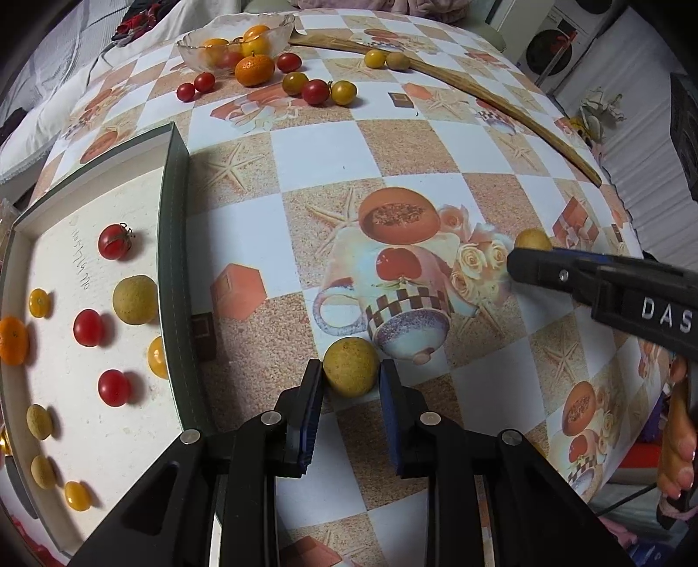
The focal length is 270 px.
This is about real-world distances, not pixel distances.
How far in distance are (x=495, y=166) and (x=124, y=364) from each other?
0.998 ft

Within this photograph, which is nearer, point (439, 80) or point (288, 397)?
point (288, 397)

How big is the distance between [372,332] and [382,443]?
0.193 feet

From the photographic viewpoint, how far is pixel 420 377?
0.443ft

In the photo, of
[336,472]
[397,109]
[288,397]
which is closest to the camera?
[288,397]

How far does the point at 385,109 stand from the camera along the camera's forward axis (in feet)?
0.613

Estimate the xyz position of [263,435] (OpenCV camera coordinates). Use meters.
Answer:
(-0.025, 0.039, 0.067)

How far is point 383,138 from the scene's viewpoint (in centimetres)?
17.5

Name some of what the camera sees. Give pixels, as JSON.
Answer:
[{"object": "glass bowl", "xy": [192, 44]}]

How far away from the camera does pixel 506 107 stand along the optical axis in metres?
0.213

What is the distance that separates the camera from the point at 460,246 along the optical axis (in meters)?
0.159

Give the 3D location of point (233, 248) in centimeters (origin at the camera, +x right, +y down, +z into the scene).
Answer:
(-6.6, -2.7, 13.9)

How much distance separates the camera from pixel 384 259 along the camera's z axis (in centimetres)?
14.9

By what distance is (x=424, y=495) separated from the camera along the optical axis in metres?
0.117

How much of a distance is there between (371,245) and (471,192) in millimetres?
94

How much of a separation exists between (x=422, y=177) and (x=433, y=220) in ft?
0.115

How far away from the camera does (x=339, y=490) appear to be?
113 mm

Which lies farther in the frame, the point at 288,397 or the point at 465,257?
the point at 465,257
